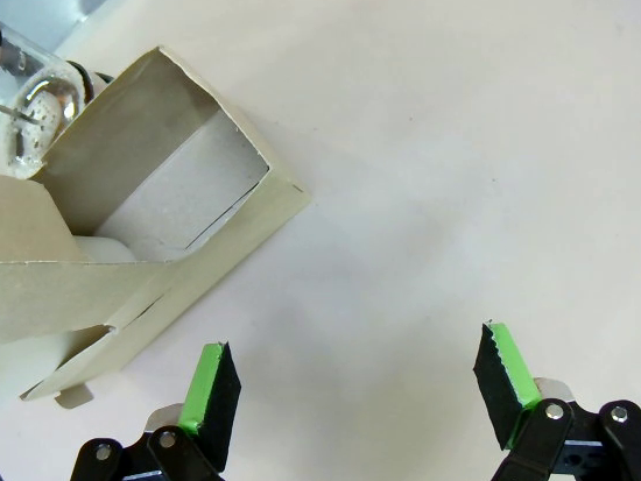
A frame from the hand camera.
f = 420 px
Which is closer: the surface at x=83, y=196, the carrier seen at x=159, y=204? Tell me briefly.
The surface at x=83, y=196, by the look of it.

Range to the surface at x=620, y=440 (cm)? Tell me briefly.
Roughly 7.0 centimeters.

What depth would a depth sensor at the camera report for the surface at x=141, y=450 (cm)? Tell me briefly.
Somewhere near 8.9 centimeters.

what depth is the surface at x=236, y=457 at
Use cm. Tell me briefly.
Roughly 24.3 centimeters from the viewpoint.

